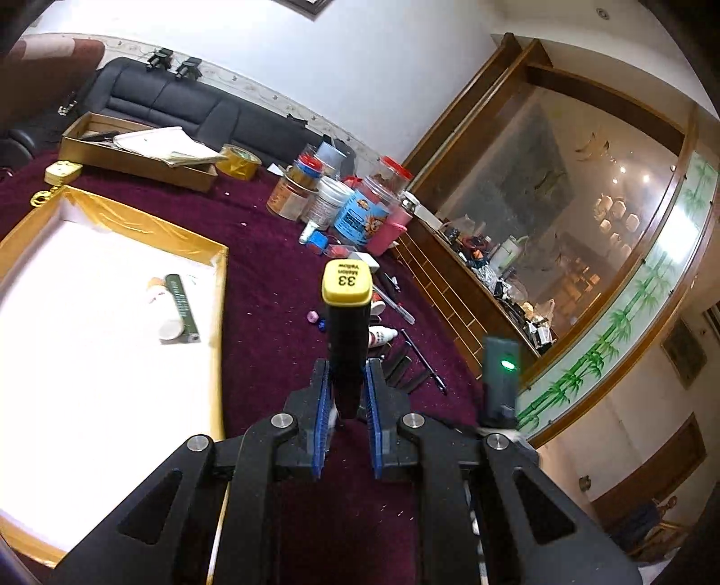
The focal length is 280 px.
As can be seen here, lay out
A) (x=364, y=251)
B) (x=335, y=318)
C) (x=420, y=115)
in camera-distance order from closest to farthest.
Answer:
(x=335, y=318)
(x=364, y=251)
(x=420, y=115)

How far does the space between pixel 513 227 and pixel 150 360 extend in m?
1.473

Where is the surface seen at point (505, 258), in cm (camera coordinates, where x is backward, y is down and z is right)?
(-118.6, -18.4, 77.2)

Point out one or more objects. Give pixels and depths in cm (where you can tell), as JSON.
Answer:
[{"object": "gold-rimmed tray", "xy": [216, 270]}, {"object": "maroon worktop", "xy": [270, 288], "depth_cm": 35.8}, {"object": "yellow-capped marker", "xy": [345, 324], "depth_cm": 8.4}]

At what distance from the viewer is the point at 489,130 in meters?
1.346

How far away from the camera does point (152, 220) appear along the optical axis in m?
0.237

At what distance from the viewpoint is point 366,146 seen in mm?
1741

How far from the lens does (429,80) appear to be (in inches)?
57.13

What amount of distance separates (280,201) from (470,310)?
2.977ft

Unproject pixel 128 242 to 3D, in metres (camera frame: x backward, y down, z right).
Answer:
(-0.233, -0.059, -0.240)

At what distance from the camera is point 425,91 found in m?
1.511

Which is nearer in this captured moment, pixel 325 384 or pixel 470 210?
pixel 325 384

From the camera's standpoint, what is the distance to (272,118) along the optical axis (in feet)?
4.288

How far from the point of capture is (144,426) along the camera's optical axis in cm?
13.9

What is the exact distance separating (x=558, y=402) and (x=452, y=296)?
0.678 metres

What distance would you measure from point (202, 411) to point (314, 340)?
0.572ft

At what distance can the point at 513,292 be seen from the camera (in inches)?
43.08
